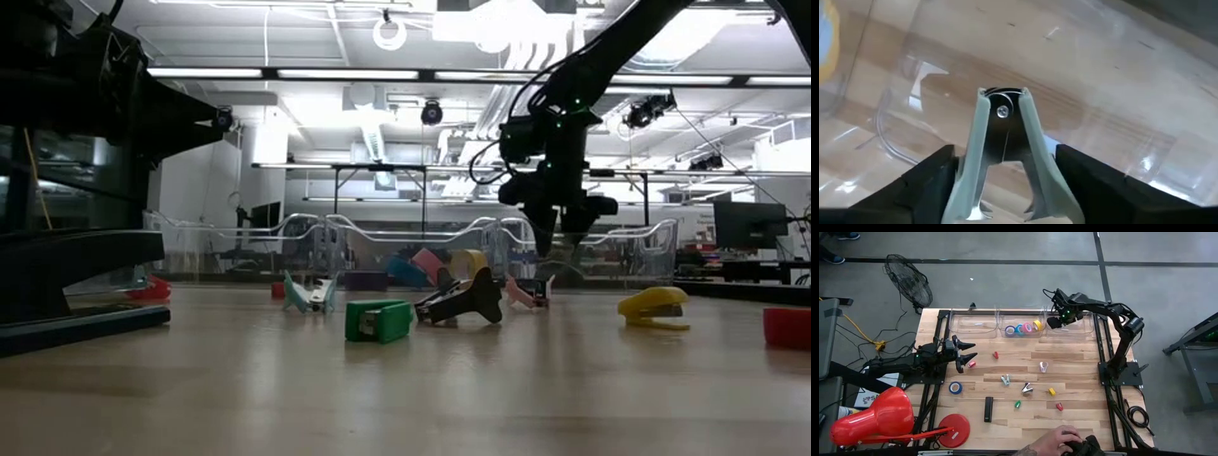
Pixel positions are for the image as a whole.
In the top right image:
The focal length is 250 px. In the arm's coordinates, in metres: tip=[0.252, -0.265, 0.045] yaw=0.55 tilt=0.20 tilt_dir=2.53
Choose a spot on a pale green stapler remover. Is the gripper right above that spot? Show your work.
Pale green stapler remover: pixel (1003, 157)
Going straight down, the gripper lands at: (1008, 154)
Offset right in the image ≈ -0.002 m
Offset up in the image ≈ 0.002 m
Image right, in the arm's axes = (cos(yaw), sin(yaw)) = (cos(0.55), sin(0.55)) = (0.853, 0.523)
Image up, in the arm's axes = (-sin(yaw), cos(yaw)) = (-0.523, 0.853)
Move = offset right × image right + offset up × image up = -0.002 × (0.853, 0.523) + 0.002 × (-0.523, 0.853) = (-0.003, 0.001) m
New position = tip + move = (0.252, -0.265) + (-0.003, 0.001) = (0.249, -0.264) m
Length of the move = √((-0.003)² + 0.001²) = 0.003 m
Lined up (within 0.02 m)? 0.003 < 0.02, so yes
